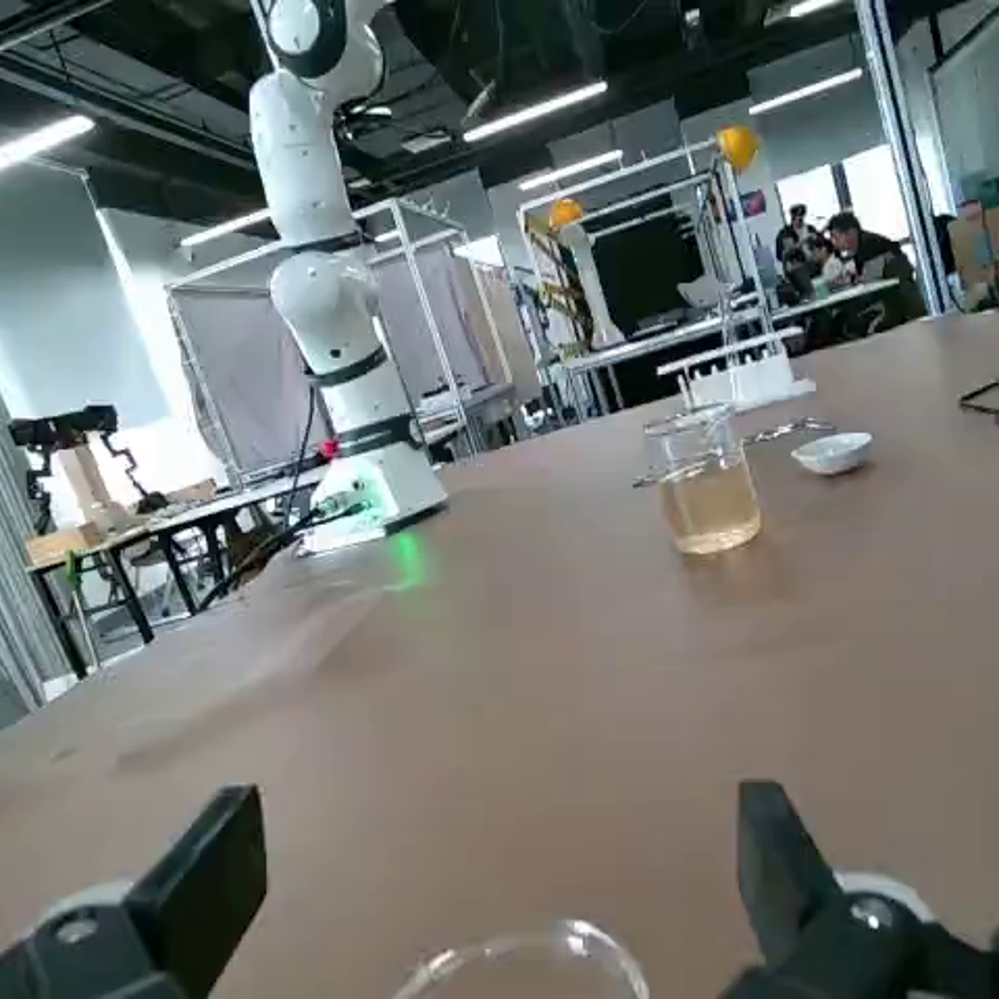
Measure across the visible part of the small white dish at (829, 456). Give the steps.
Real size ≈ 6.0 cm
Edge pixels: (801, 463), (871, 445)
Size in pixels = sqrt((871 - 801)^2 + (463 - 445)^2) = 72 px
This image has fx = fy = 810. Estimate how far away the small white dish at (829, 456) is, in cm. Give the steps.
Distance from the camera = focal length * real size / size in pixels = 810 * 6.0 / 72 = 67.5 cm
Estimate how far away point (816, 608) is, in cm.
44.7
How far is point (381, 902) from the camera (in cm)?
30.7
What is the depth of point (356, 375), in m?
1.119
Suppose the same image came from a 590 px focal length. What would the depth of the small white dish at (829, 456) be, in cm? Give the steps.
Distance from the camera = focal length * real size / size in pixels = 590 * 6.0 / 72 = 49.2 cm
